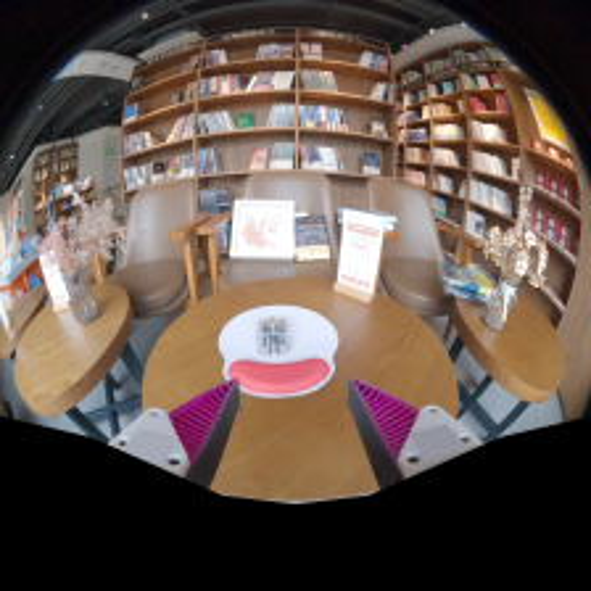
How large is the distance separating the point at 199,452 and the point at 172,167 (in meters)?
2.40

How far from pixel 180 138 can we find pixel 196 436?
90.13 inches

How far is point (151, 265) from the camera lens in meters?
1.01

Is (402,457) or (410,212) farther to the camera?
(410,212)

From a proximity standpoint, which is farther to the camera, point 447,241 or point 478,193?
point 447,241

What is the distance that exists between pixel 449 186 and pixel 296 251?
2.60m

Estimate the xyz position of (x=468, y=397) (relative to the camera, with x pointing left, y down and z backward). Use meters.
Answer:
(-0.761, 0.452, -0.716)

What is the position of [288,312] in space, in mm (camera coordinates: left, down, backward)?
(16, 42, -531)

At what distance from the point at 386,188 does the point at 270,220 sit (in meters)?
0.66

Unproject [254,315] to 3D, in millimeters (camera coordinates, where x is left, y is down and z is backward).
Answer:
(93, 47, -517)

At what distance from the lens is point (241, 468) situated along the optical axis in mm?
228

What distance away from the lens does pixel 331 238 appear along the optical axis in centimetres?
109.7

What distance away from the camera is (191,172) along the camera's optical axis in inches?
68.57

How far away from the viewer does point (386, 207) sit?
1.10 m

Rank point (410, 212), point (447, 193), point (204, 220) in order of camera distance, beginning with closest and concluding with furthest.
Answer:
point (204, 220)
point (410, 212)
point (447, 193)

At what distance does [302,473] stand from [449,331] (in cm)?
134.1

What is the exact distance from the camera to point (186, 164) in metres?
1.70

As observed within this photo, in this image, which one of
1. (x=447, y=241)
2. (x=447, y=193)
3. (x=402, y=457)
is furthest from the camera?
(x=447, y=241)

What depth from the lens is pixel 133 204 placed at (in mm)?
1006

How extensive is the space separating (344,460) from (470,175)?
2745 mm

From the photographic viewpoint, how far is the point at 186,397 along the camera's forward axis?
0.32m

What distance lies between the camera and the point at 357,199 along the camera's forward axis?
2186 mm

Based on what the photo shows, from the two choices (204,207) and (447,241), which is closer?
(204,207)
